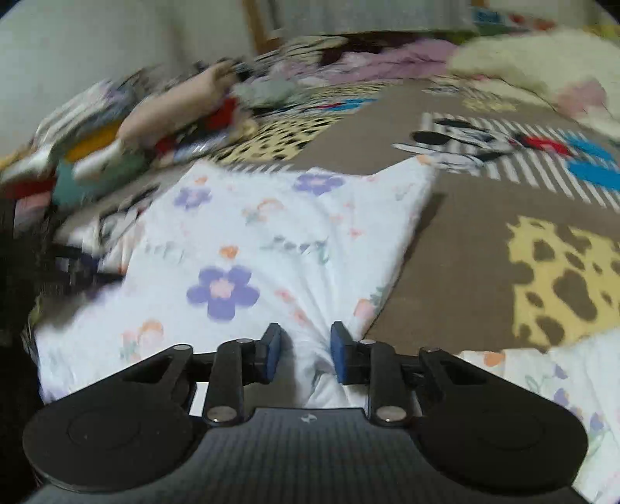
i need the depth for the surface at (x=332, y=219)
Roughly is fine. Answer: The z-distance from the camera to the surface at (x=332, y=219) is 235mm.
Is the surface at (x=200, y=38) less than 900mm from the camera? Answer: no
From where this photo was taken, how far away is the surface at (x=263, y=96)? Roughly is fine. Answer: From where the picture was taken, the surface at (x=263, y=96) is about 858mm away.
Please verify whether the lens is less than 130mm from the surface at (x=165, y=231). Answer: no
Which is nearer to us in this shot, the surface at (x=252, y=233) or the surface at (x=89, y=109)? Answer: Of the two, the surface at (x=252, y=233) and the surface at (x=89, y=109), the one nearest the camera is the surface at (x=252, y=233).
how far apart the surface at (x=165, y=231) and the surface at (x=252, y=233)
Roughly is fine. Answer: The distance of the surface at (x=165, y=231) from the surface at (x=252, y=233) is about 121mm.
